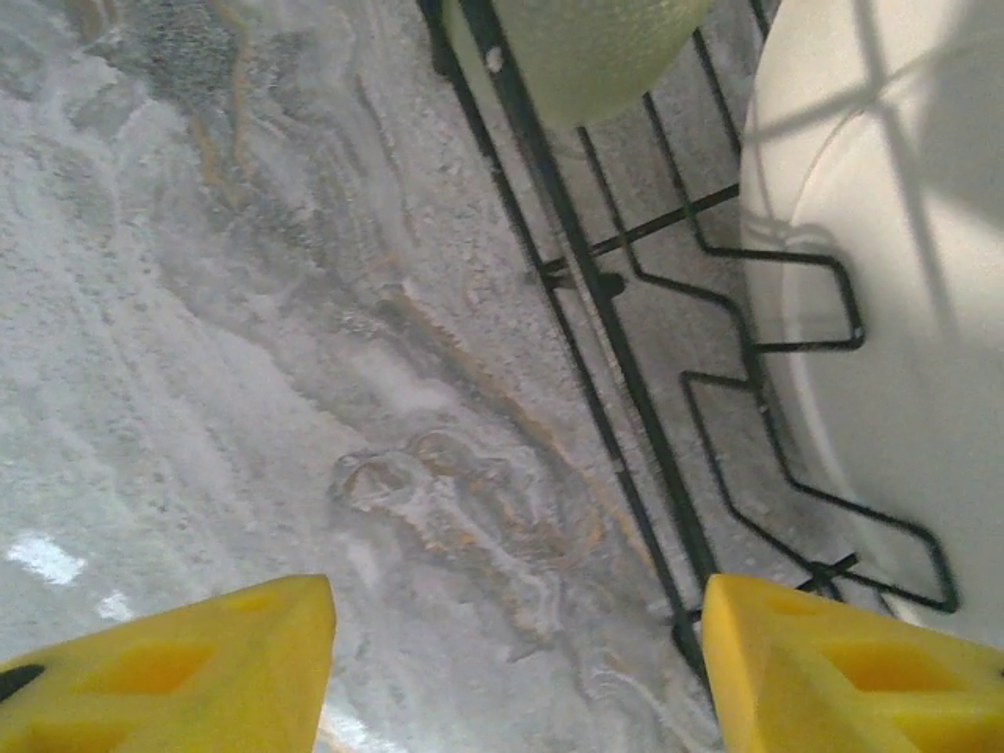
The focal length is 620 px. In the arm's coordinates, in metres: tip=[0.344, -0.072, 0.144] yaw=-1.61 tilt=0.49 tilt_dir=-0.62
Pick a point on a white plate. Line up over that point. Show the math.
White plate: at (883, 179)
Spot straight below the gripper: (416, 461)
Error right in the picture ≈ 0.092 m
Error up in the picture ≈ 0.077 m
Picture right, in the arm's axes = (cos(yaw), sin(yaw)) = (cos(-1.61), sin(-1.61)) = (-0.039, -0.999)
Picture up, in the arm's axes = (-sin(yaw), cos(yaw)) = (0.999, -0.039)
Move = error right × picture right + error up × picture up = 0.092 × (-0.039, -0.999) + 0.077 × (0.999, -0.039) = (0.073, -0.095) m
New position = tip + move = (0.344, -0.072) + (0.073, -0.095) = (0.417, -0.167) m
Distance to move = √(0.073² + (-0.095)²) = 0.120 m
Already lined up (within 0.02 m)? 0.120 ≥ 0.02, so no
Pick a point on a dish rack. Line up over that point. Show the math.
Dish rack: at (576, 270)
Spot straight below the gripper: (416, 461)
Error right in the picture ≈ 0.015 m
Error up in the picture ≈ 0.054 m
Picture right, in the arm's axes = (cos(yaw), sin(yaw)) = (cos(-1.61), sin(-1.61)) = (-0.039, -0.999)
Picture up, in the arm's axes = (-sin(yaw), cos(yaw)) = (0.999, -0.039)
Move = error right × picture right + error up × picture up = 0.015 × (-0.039, -0.999) + 0.054 × (0.999, -0.039) = (0.053, -0.017) m
New position = tip + move = (0.344, -0.072) + (0.053, -0.017) = (0.397, -0.089) m
Distance to move = √(0.053² + (-0.017)²) = 0.056 m
Already lined up (within 0.02 m)? 0.056 ≥ 0.02, so no
